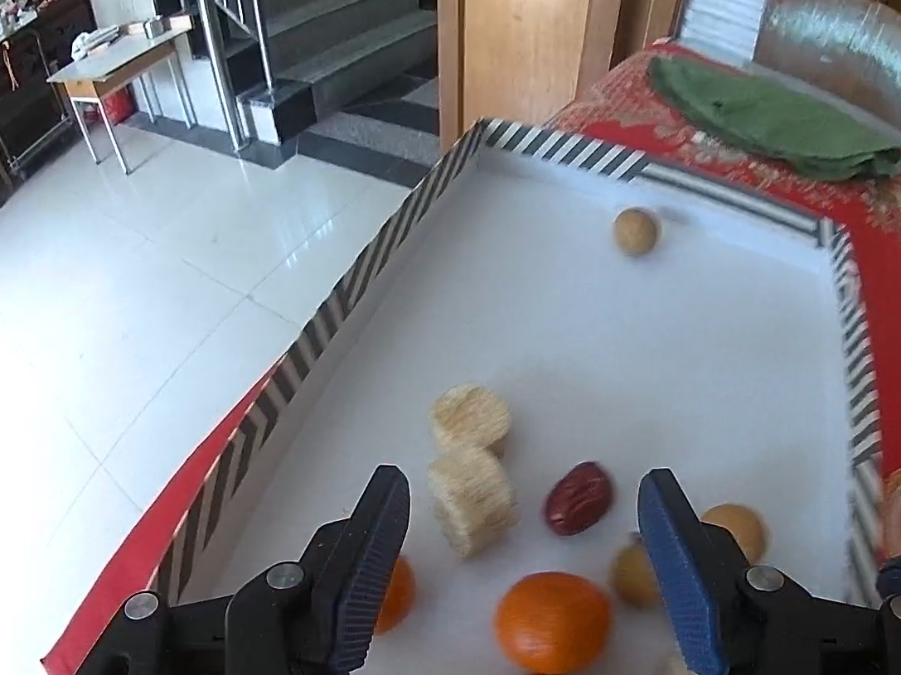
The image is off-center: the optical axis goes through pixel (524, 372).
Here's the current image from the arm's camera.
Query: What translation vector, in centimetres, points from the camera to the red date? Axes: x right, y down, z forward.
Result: 1.9, 4.7, 16.5
